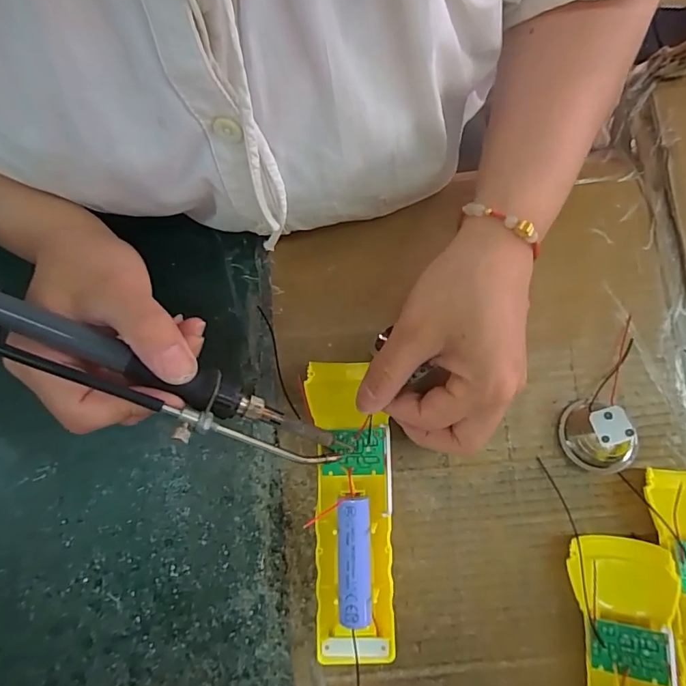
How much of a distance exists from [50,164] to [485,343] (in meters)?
0.218

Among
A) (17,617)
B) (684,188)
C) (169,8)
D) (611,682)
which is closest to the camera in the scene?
(169,8)

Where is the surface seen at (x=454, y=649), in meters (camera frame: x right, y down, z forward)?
(0.063, 0.171, 0.268)

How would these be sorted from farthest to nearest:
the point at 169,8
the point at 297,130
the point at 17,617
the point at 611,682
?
the point at 17,617
the point at 611,682
the point at 297,130
the point at 169,8

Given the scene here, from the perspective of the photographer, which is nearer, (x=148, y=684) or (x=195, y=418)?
(x=195, y=418)

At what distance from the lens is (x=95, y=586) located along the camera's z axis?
0.276 meters

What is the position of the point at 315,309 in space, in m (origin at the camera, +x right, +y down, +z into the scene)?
(-0.018, -0.022, 0.304)

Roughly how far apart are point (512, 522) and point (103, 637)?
24.2 cm

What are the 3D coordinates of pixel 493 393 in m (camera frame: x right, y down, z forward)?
(0.071, 0.023, 0.221)

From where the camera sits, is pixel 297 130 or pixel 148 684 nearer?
pixel 297 130

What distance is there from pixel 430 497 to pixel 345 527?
0.062 m

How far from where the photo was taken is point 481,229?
22.2 centimetres

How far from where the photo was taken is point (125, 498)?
286 mm

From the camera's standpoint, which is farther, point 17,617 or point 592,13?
point 17,617

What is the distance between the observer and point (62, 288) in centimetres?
21.3

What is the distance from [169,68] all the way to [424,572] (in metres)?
0.280

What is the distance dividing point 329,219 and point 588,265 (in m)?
0.173

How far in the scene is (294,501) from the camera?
0.930ft

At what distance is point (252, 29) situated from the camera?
172 millimetres

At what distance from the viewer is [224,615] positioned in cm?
27.6

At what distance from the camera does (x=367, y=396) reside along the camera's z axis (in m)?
0.248

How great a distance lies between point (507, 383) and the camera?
8.69 inches

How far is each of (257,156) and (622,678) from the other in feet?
1.022
